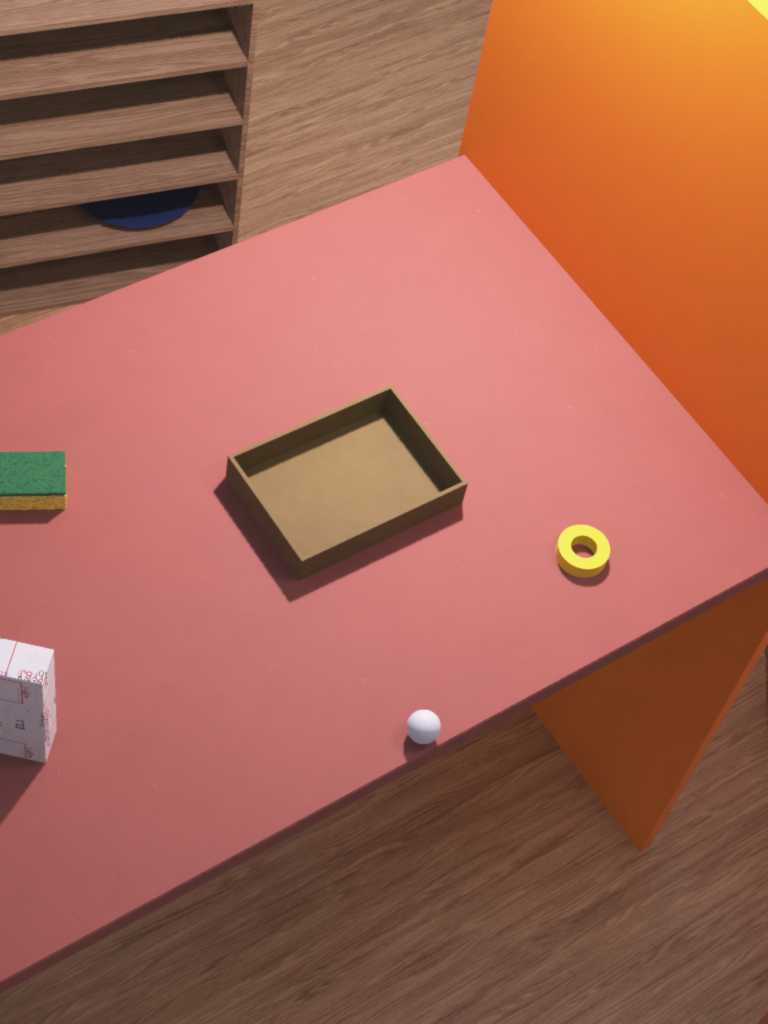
farther from camera: the ball at pixel (x=423, y=726) than the spot at (x=213, y=909)? Reply YES or NO.
NO
Distance between the ball at pixel (x=423, y=726) and the spot at (x=668, y=409) please
Use a full sentence.
The estimated distance from the spot at (x=668, y=409) to the ball at pixel (x=423, y=726) is 0.58m.
depth from camera for the tray at pixel (x=345, y=481)
Use a full sentence.
From where the picture was taken, the tray at pixel (x=345, y=481) is about 2.21m away.
What's the distance to the spot at (x=476, y=835) from the camera position? Use a full sentence.
In this image, the depth of the spot at (x=476, y=835) is roughly 2.92m.
Which is farther out, the spot at (x=668, y=409) or the spot at (x=7, y=792)? Use a full sentence.
Given the spot at (x=668, y=409) and the spot at (x=7, y=792), the farther one from the lens is the spot at (x=668, y=409).
Tell me the distance from the viewpoint to the spot at (x=346, y=405). Use a full sentence.
Seen from the camera, the spot at (x=346, y=405) lies at a depth of 2.22m.
